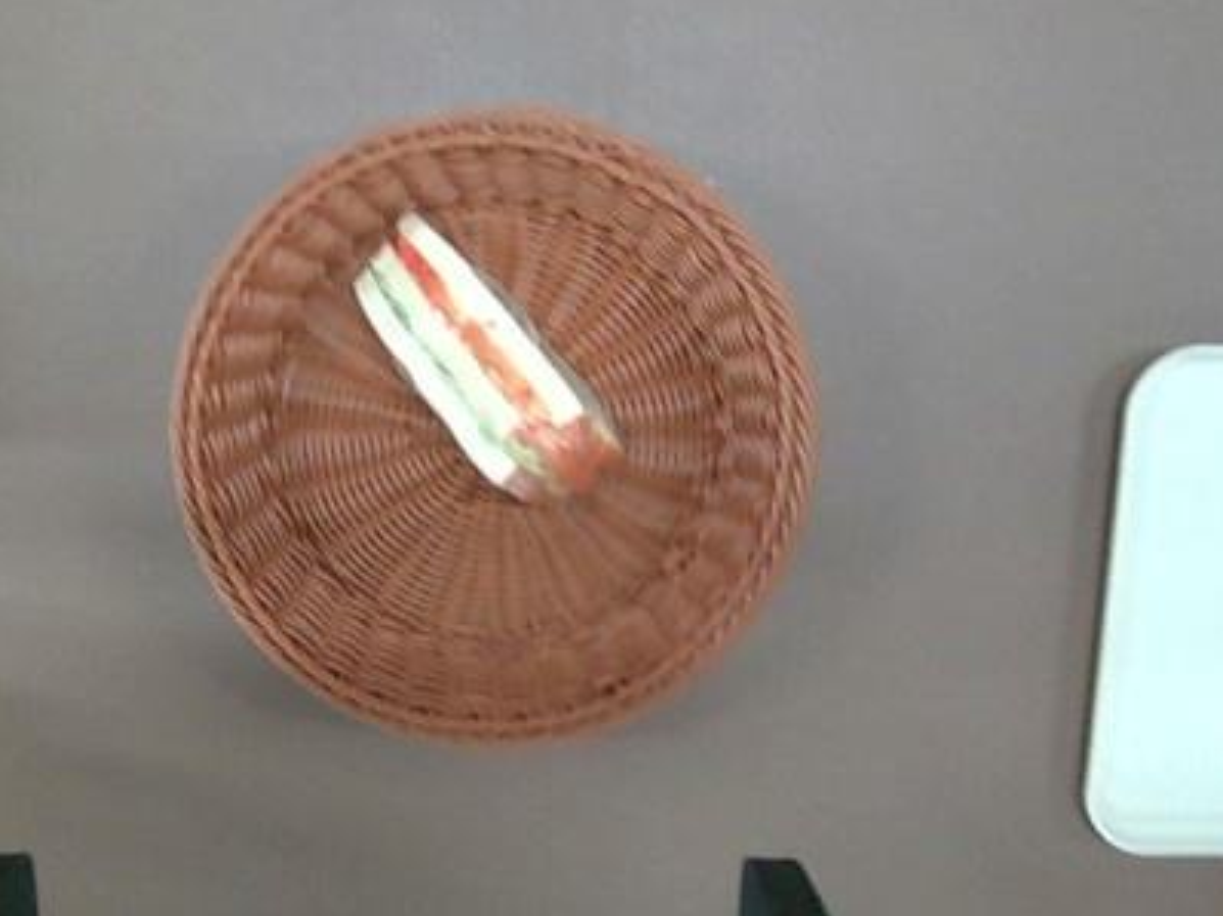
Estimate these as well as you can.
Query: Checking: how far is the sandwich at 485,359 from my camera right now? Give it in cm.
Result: approximately 48.5 cm
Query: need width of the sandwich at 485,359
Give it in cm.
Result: approximately 5.2 cm
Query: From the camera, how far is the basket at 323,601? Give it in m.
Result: approximately 0.591 m
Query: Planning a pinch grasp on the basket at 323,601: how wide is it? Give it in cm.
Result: approximately 29.3 cm
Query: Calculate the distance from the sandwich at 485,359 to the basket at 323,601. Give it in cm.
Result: approximately 17.2 cm
